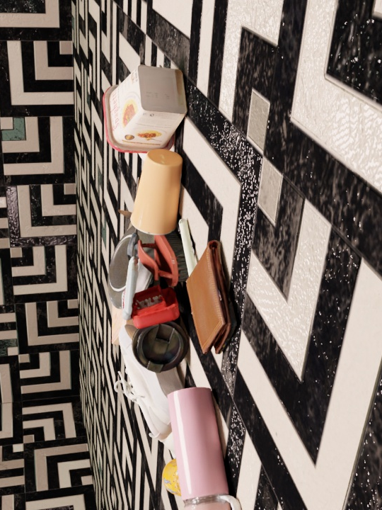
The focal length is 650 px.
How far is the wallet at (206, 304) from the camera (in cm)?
85.9
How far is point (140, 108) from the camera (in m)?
0.961
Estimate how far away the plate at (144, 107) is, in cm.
118.2
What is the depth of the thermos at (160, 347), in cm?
110.6
